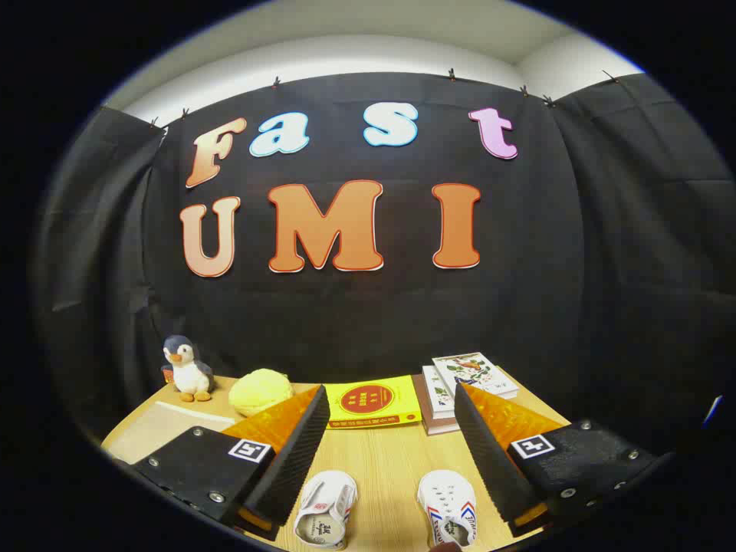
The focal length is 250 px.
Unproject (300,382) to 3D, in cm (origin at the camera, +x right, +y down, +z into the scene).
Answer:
(-24.6, 42.6, 79.7)

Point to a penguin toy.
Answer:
[186,369]

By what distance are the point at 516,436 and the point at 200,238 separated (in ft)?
3.358

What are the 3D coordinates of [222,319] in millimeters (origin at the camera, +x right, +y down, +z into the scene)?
(-543, 176, 810)

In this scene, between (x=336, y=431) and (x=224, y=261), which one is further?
(x=224, y=261)

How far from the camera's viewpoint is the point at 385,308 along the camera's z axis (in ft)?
2.509

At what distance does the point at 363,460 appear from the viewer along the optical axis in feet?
1.188

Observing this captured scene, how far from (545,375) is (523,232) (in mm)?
637

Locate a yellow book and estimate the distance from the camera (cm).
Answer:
(374, 404), 49.7 cm

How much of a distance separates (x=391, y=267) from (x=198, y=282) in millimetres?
724

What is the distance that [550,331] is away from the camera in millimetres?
717

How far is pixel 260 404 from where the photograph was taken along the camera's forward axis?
46.2cm

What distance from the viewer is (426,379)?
0.586 meters

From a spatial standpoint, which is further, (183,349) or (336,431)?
(183,349)

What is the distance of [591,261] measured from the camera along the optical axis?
64.4cm

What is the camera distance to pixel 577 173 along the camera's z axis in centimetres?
63.1

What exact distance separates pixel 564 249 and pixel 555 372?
556 mm

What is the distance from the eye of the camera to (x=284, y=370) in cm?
79.9

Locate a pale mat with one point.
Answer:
(160, 431)

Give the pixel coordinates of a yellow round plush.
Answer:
[260,390]

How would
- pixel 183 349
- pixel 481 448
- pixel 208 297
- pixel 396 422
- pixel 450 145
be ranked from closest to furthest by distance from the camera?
pixel 481 448 → pixel 396 422 → pixel 183 349 → pixel 450 145 → pixel 208 297
